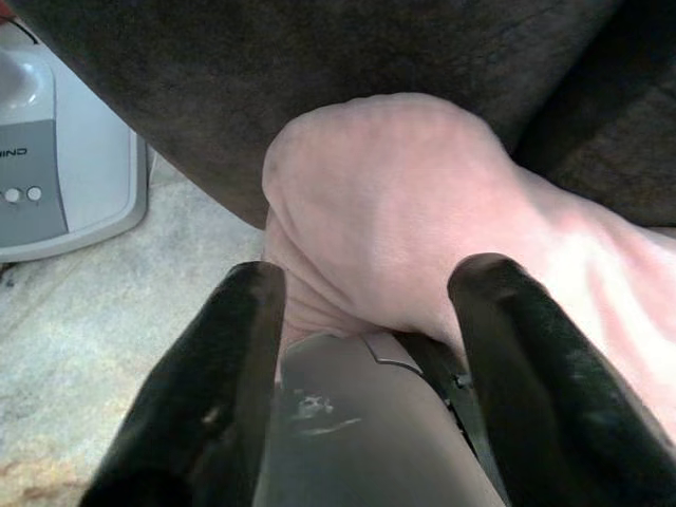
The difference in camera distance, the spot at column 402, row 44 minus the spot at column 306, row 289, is -4.9 centimeters.
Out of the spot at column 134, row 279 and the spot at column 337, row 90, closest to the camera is the spot at column 337, row 90.
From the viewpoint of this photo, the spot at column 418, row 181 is 15.5 centimeters away.
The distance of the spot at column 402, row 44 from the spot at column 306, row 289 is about 10.7 centimeters.
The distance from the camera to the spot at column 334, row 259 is 17.4 centimeters.
